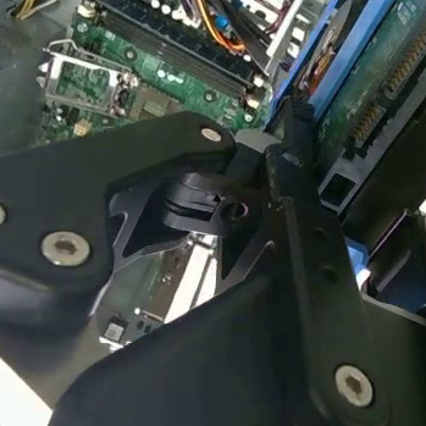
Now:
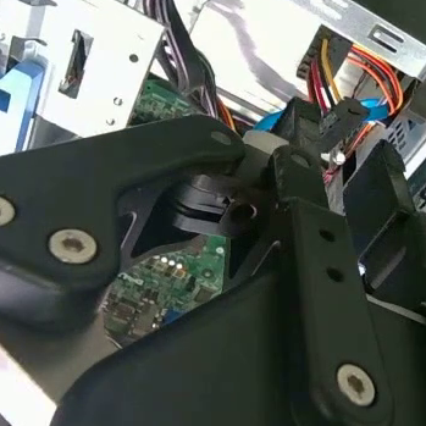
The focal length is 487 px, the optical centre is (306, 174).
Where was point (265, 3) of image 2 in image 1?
out of view
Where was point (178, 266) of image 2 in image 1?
hidden
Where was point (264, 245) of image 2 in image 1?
on the gripper
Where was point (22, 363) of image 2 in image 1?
on the gripper
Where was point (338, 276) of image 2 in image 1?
on the gripper
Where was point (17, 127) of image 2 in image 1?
out of view
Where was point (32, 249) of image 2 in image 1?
on the gripper
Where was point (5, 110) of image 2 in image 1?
out of view
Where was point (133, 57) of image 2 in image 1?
out of view
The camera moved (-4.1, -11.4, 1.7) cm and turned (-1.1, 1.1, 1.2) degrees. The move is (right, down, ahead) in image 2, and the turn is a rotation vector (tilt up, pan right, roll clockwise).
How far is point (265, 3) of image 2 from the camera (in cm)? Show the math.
Match in image 1: out of view, so can't triangulate
Depth by eye ≈ 32.2 cm
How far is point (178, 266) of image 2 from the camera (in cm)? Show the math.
Match in image 1: hidden, so can't triangulate
Depth by eye ≈ 43.5 cm
